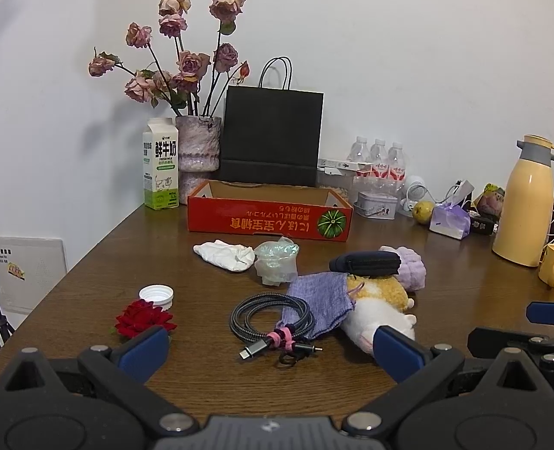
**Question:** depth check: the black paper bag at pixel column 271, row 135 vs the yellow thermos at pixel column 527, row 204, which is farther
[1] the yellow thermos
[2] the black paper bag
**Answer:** 2

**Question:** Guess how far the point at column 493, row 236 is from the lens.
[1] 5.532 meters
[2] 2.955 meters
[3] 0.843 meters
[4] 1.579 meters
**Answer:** 3

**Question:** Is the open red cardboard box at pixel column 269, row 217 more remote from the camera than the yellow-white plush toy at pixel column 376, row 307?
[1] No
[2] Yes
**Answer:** 2

